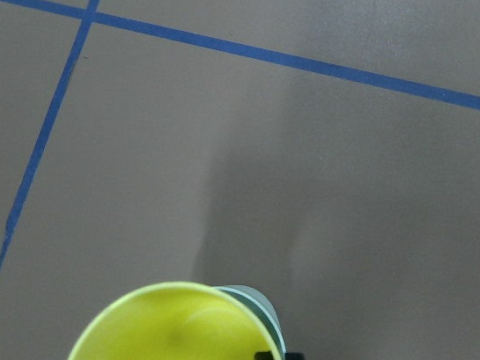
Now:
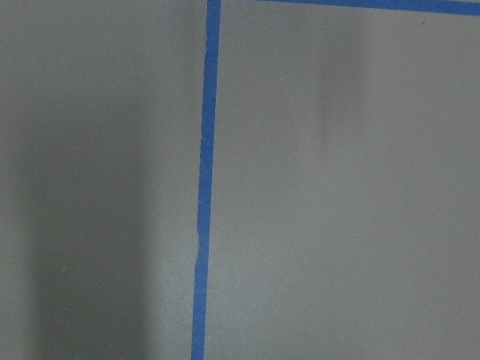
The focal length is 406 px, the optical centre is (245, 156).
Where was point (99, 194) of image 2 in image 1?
[412, 299]
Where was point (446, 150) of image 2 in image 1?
out of view
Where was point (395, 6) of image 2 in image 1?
out of view
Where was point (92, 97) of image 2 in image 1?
[425, 201]
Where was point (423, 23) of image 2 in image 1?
out of view
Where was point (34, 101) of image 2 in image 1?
[368, 193]
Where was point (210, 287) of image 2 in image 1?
out of view
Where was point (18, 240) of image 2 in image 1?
[319, 325]
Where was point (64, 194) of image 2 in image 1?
[376, 290]
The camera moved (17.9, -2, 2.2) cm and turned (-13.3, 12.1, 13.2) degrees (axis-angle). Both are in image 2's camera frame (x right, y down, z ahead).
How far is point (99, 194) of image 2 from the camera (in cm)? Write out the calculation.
Same point in image 1: (412, 299)
Lens distortion: small
With the camera's turn undone = (412, 299) rotated by (13.3, -12.1, -13.2) degrees = (329, 167)
Disparity in x = 329 - 99 = 230 px
Pixels from centre = 329 - 245 = 84 px
Depth = (focal length * move right - pixels from centre * move ahead) / disparity = (406 * 17.9 - 84 * 2.2) / 230 = (7267.4 - 184.8) / 230 = 7082.6 / 230 = 30.8 cm
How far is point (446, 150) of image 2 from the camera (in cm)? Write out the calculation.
Same point in image 1: out of view, so can't triangulate
Estimated depth: about 32.5 cm
